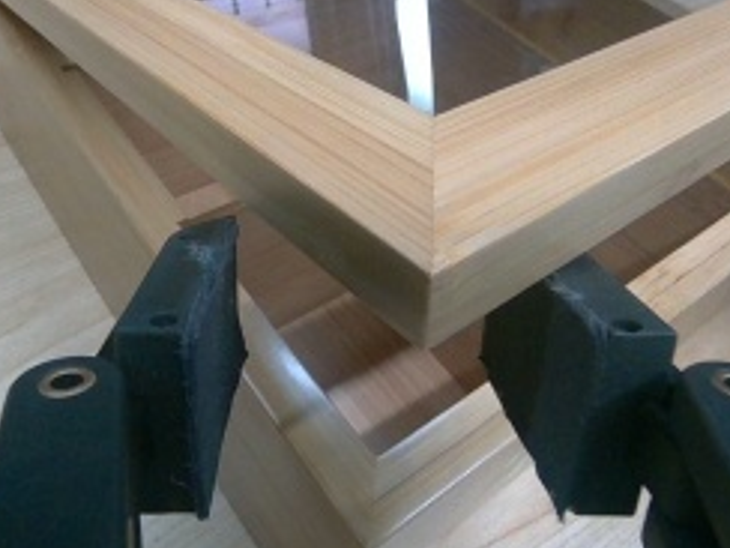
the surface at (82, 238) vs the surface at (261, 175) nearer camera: surface at (261, 175)
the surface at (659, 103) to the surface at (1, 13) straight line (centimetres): 18.7
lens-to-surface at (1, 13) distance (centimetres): 18.7
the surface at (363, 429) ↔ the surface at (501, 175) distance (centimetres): 13.2
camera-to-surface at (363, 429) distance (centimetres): 19.9
